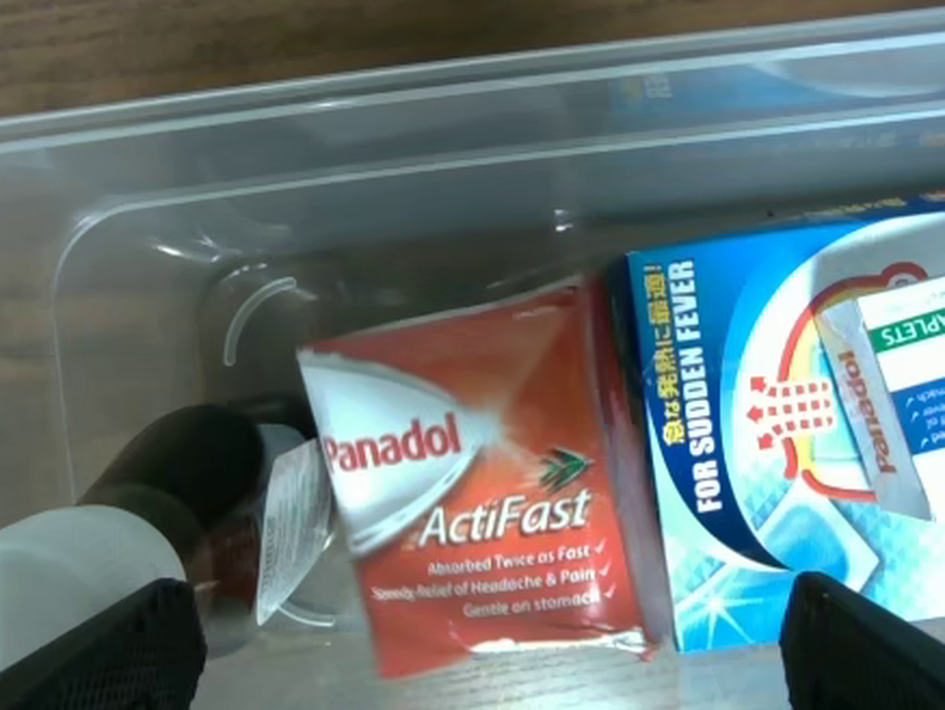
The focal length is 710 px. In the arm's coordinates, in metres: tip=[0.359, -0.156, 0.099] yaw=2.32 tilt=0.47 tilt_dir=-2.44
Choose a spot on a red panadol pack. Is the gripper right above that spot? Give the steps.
Red panadol pack: at (466, 399)
Going straight down, the gripper lands at: (463, 515)
Gap right in the picture ≈ 0.000 m
Gap up in the picture ≈ 0.027 m
Picture right, in the arm's axes = (cos(yaw), sin(yaw)) = (cos(2.32), sin(2.32)) = (-0.681, 0.732)
Picture up, in the arm's axes = (-sin(yaw), cos(yaw)) = (-0.732, -0.681)
Move = gap right · picture right + gap up · picture up = 0.000 · (-0.681, 0.732) + 0.027 · (-0.732, -0.681) = (-0.020, -0.018) m
New position = tip + move = (0.359, -0.156) + (-0.020, -0.018) = (0.339, -0.174) m
Distance to move = √((-0.020)² + (-0.018)²) = 0.027 m
Lined up (within 0.02 m)? 0.027 ≥ 0.02, so no
